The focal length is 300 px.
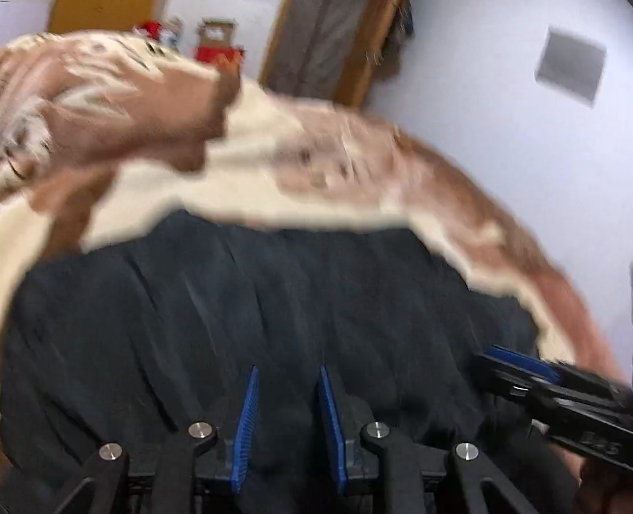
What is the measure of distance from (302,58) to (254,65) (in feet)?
1.839

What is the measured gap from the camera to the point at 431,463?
0.062 meters

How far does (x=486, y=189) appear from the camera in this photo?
4.718 feet

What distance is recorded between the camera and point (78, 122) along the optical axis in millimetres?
321

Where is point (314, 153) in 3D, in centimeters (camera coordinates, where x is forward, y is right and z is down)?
(56.9, -0.1, -20.5)

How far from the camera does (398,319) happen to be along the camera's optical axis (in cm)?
17.2

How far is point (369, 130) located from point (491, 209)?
1.289 ft

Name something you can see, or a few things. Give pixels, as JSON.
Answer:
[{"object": "large black jacket", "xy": [267, 301]}]

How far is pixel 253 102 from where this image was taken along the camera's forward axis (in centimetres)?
56.3

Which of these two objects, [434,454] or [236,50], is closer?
[434,454]

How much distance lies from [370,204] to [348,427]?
461 mm

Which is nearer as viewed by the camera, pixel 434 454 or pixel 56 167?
pixel 434 454

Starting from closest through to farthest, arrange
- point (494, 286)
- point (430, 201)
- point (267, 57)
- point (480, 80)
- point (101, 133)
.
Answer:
point (101, 133), point (494, 286), point (430, 201), point (480, 80), point (267, 57)

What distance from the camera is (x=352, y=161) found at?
61.3cm

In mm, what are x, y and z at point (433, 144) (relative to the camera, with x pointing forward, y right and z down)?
(1815, 790, -767)

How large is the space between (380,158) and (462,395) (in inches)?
23.92

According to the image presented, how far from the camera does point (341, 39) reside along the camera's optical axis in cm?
240.8

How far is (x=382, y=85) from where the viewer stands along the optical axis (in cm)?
230.0
